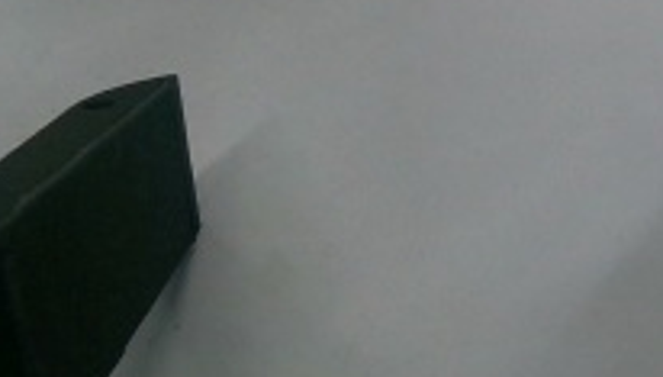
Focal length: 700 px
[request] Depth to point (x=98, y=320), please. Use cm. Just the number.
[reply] 7.5
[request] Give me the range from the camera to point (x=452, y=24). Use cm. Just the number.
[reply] 11.3
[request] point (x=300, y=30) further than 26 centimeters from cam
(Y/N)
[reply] N
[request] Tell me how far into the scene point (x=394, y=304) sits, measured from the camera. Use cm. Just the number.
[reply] 9.7
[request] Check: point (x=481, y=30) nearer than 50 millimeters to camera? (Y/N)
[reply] N
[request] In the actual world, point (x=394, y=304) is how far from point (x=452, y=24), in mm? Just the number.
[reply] 47
